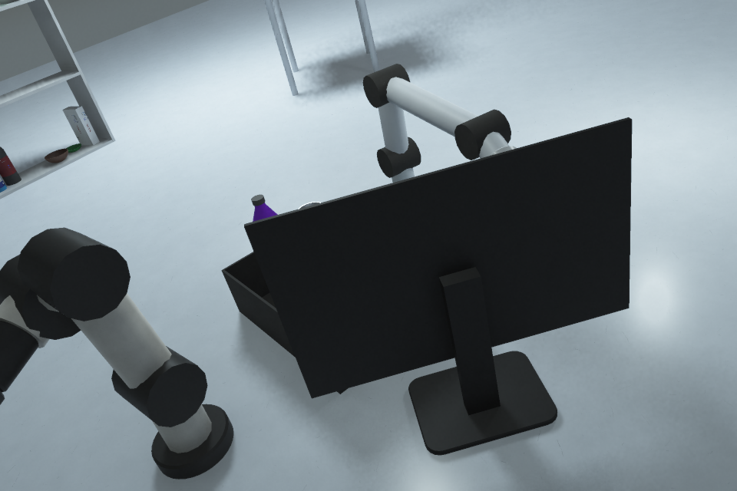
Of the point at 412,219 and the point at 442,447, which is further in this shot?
the point at 442,447

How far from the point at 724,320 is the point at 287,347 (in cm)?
80.9

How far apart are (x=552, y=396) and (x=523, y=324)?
0.492 ft

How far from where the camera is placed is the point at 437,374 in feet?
3.522

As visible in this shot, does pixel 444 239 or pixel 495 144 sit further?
pixel 495 144

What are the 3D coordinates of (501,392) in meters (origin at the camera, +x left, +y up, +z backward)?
(-0.225, -0.248, -1.008)

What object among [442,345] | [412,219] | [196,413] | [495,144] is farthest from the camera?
[495,144]

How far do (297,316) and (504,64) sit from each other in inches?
73.46

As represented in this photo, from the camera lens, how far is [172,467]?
100.1 centimetres

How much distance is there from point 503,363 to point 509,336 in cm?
13.5

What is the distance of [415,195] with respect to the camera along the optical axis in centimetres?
78.9

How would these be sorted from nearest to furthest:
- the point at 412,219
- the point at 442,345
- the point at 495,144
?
the point at 412,219, the point at 442,345, the point at 495,144

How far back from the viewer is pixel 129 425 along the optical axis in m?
1.156

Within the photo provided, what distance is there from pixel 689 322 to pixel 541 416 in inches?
13.38

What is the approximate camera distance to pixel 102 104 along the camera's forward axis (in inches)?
131.00

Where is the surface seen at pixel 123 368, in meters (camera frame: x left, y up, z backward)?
(0.370, -0.186, -0.905)

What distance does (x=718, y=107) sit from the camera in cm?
169.9

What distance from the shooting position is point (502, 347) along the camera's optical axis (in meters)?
1.109

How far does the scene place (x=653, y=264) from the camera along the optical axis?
1.207m

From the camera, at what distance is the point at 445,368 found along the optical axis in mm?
1096

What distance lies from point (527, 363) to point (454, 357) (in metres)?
0.179

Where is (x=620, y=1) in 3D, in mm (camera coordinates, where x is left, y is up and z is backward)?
(-1171, 1135, -2776)
